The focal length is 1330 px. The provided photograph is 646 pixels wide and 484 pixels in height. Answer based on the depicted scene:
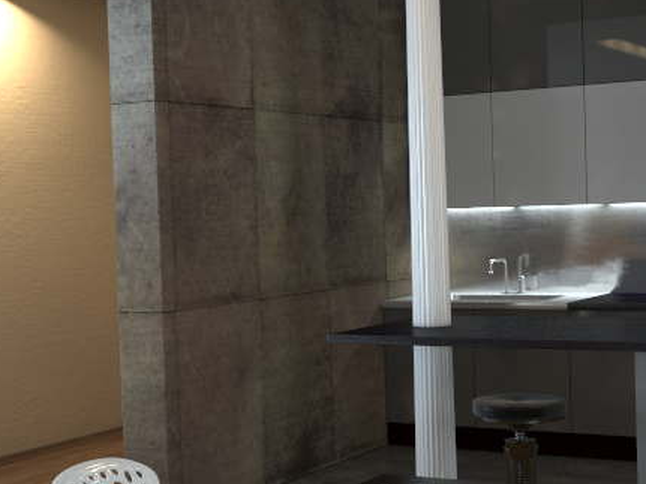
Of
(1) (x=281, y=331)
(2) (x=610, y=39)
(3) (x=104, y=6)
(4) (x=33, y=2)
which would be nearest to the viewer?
(1) (x=281, y=331)

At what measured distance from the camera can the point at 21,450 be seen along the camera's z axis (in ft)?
27.5

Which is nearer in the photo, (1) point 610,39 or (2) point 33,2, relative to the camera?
(1) point 610,39

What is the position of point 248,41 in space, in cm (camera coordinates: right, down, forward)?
(-39, -106, 700)

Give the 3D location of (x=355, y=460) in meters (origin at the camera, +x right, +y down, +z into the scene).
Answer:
(0.19, 1.29, 7.84)

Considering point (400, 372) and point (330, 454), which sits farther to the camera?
point (400, 372)

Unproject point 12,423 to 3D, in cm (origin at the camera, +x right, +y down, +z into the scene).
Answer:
(-195, 114, 833)

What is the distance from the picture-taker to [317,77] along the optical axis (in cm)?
763

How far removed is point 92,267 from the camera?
9.03m

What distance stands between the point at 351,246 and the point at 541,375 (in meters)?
1.35

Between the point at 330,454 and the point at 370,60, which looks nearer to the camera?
the point at 330,454

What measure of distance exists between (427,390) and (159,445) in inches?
52.2

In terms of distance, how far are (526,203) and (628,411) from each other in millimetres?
1462

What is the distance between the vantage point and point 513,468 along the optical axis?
540 cm

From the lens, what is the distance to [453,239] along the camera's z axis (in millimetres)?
8888

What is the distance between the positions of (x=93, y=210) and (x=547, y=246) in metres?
3.06

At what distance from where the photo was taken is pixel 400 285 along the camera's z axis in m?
8.53

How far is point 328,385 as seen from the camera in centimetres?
769

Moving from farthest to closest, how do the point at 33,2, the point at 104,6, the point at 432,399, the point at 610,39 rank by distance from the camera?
the point at 104,6 → the point at 33,2 → the point at 610,39 → the point at 432,399

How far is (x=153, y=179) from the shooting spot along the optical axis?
20.7 feet

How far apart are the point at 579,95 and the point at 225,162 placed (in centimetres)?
244

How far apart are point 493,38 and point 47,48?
9.48 ft

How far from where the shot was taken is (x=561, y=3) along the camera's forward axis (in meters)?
8.08
